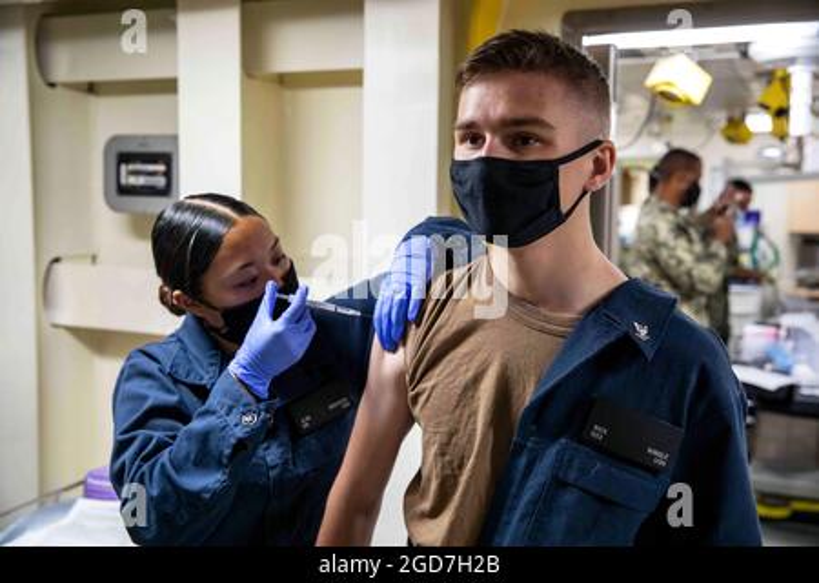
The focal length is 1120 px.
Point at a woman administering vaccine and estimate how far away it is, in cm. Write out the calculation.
Position in the image: (235, 388)
Endpoints: (213, 542), (261, 217)
Span in pixels = √((261 - 213)² + (542 - 217)²) = 329 px
True span ≈ 46.1 cm
Distance from the camera = focal length × true span / span in pixels = 1120 × 46.1 / 329 = 156.9 cm
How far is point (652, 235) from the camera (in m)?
1.98
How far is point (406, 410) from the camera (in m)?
1.54
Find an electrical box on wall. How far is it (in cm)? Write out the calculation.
Position in the image: (141, 172)
Endpoints: (128, 212), (151, 135)
Span in pixels = √((151 - 128)² + (212 - 135)²) = 80 px
True span ≈ 13.1 cm
Distance from the camera = focal length × true span / span in pixels = 1120 × 13.1 / 80 = 183.4 cm
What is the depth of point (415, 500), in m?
1.49
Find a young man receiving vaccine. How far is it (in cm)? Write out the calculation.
Position in the image: (552, 356)
Endpoints: (512, 31), (566, 542)
Span in pixels = √((566 - 512)² + (542 - 31)²) = 514 px
True span ≈ 63.5 cm
Distance from the camera = focal length × true span / span in pixels = 1120 × 63.5 / 514 = 138.4 cm
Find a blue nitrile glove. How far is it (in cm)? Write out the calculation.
Position in the image: (273, 341)
Endpoints: (246, 385), (304, 286)
Span in pixels = √((304 - 246)² + (385 - 286)²) = 115 px
True span ≈ 15.4 cm
Distance from the camera = focal length × true span / span in pixels = 1120 × 15.4 / 115 = 150.0 cm
